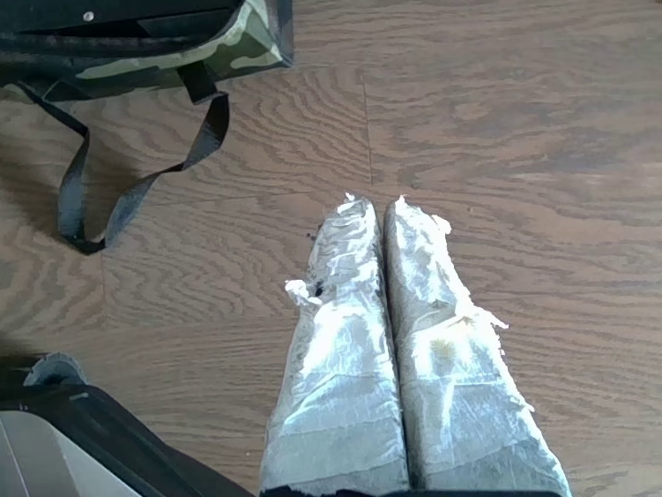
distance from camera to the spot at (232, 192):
62.0 centimeters
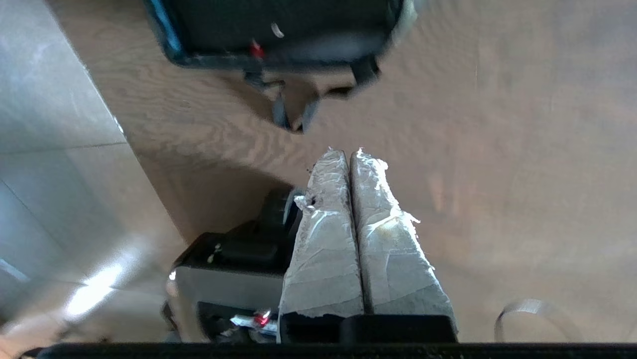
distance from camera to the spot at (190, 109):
65.2 centimeters
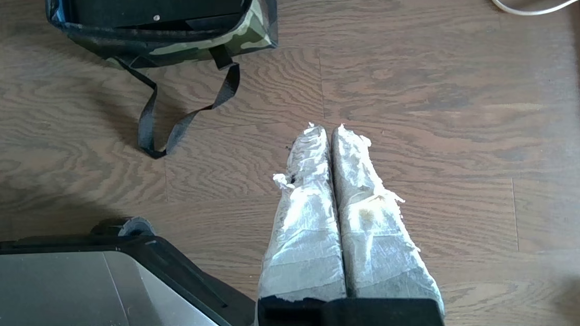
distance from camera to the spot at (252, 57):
62.1 centimeters
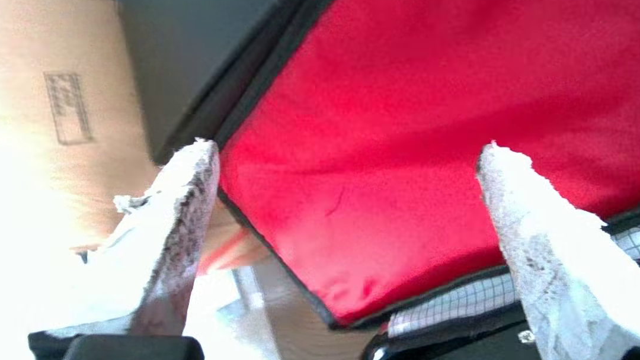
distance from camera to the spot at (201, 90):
24.1 centimeters
